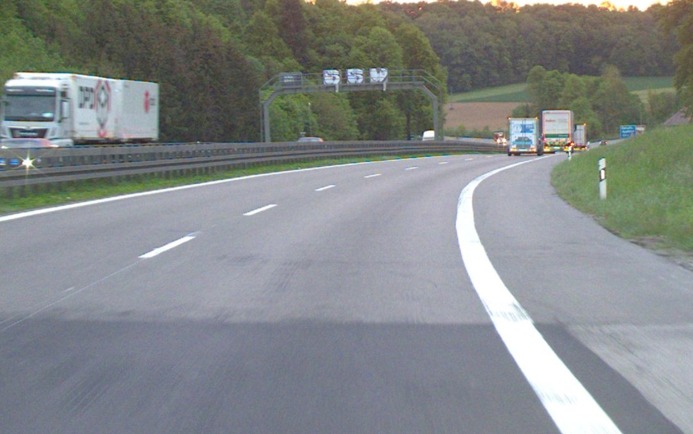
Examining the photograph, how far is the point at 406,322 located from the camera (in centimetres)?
1820

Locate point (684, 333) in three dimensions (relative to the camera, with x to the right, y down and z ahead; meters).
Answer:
(2.61, 0.89, 17.05)

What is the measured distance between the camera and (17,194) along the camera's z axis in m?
43.2

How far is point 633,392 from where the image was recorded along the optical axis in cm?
1328

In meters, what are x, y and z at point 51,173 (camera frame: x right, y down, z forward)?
(-5.97, -0.88, 44.77)

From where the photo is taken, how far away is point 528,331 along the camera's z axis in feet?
56.7

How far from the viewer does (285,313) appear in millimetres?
19006

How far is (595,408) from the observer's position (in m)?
12.5

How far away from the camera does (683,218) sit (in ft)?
115

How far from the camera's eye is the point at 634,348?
15942 millimetres

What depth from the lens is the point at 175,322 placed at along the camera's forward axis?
18200 millimetres
